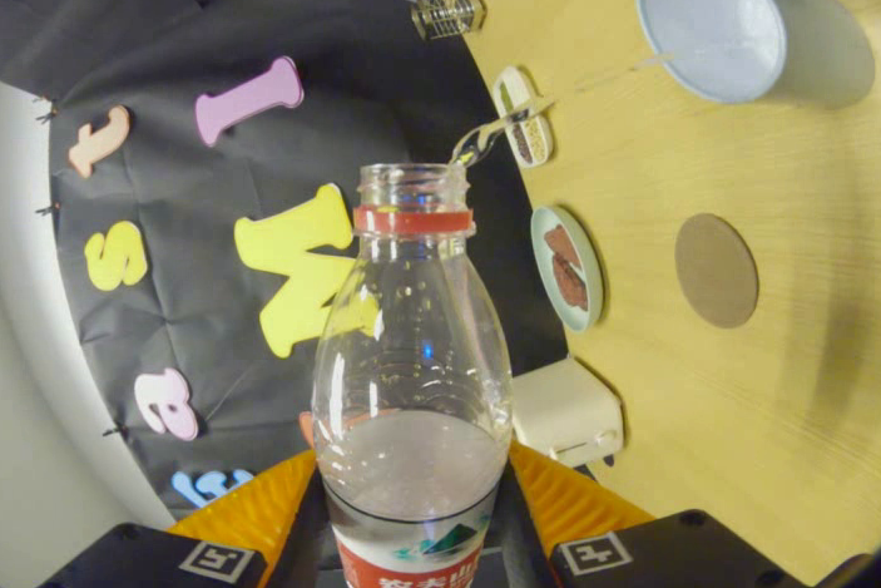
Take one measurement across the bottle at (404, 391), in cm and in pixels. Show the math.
Real size ≈ 4.9 cm
Opposite edges: (313, 391), (509, 391)
Size in the image = 509 - 313 = 196 px
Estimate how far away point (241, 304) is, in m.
0.94
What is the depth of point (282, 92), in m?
0.82
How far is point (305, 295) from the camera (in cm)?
88.5
